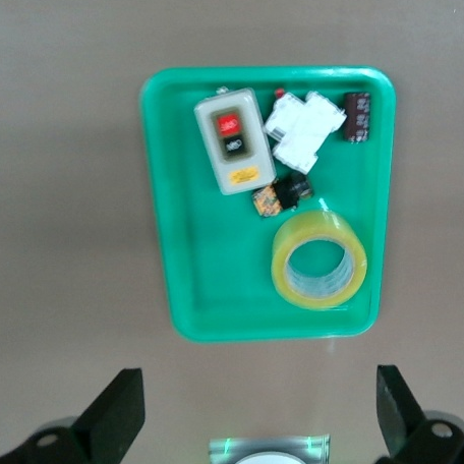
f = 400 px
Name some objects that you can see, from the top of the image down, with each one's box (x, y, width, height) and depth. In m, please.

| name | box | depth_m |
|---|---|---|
| green plastic tray | [140, 66, 256, 276] | 0.491 |
| white plastic part | [194, 89, 82, 105] | 0.387 |
| white plastic part | [265, 92, 81, 82] | 0.406 |
| black cylindrical capacitor | [344, 93, 26, 49] | 0.407 |
| yellow tape roll | [272, 211, 95, 98] | 0.481 |

